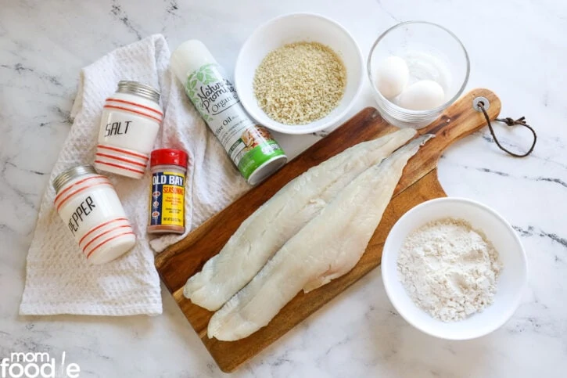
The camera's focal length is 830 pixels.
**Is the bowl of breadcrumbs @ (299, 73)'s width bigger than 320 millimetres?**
Nope.

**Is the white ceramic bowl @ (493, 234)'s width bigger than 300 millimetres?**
Nope.

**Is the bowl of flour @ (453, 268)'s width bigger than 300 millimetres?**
Nope.

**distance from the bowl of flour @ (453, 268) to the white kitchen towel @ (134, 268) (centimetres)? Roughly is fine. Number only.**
38

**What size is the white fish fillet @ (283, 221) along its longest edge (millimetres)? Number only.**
323

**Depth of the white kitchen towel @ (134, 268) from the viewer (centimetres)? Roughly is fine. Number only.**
100

